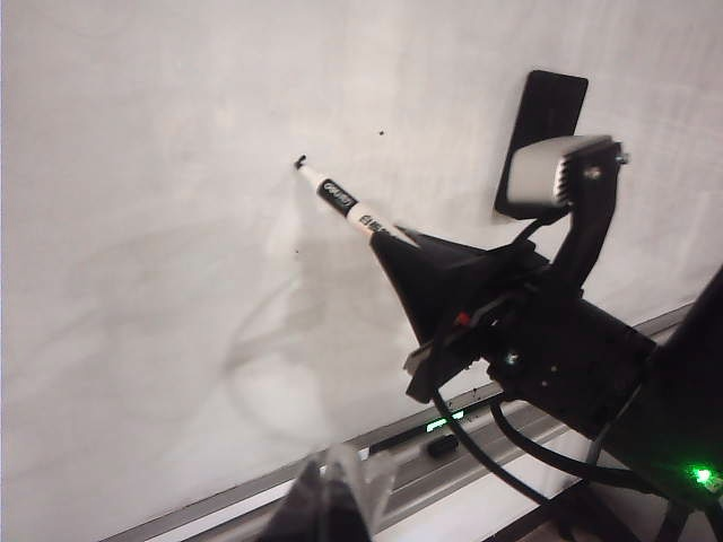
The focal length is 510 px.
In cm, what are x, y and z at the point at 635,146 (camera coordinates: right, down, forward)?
(28.8, -13.7, 56.1)

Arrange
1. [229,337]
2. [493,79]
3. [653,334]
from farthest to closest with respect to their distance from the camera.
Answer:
[653,334] → [493,79] → [229,337]

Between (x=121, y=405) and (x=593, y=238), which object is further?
(x=121, y=405)

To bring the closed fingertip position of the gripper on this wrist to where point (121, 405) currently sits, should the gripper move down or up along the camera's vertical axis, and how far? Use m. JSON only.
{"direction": "down", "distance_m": 0.050}

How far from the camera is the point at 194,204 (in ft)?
1.016

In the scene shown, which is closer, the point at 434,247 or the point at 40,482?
the point at 434,247

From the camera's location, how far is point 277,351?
1.301 ft

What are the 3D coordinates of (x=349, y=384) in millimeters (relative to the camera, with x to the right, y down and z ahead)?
(-19, 101, 462)

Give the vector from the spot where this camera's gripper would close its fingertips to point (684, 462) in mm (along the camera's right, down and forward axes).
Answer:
(133, 37, 108)

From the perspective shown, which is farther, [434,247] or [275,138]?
[275,138]

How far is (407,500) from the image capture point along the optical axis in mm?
484

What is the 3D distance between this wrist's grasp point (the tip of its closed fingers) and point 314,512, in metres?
0.009

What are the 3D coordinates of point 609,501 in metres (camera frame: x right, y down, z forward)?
(0.724, 0.698, 1.566)

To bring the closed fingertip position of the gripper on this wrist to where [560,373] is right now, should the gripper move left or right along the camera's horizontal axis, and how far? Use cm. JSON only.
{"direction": "right", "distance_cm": 9.6}

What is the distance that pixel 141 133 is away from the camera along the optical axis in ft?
0.909

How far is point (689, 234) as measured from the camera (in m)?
0.741

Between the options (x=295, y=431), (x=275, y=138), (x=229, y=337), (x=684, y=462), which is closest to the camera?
(x=684, y=462)

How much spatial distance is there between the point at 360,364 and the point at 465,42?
0.902ft

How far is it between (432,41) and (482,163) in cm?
11.7

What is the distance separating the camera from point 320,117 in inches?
13.13

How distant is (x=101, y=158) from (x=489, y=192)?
0.311 meters

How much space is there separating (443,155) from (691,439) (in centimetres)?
27.0

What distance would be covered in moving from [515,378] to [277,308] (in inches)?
7.63

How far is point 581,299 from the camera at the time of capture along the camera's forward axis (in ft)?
0.833

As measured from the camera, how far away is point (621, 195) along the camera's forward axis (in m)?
0.590

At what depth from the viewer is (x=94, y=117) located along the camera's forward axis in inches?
10.28

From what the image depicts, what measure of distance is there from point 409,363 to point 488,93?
26.7 cm
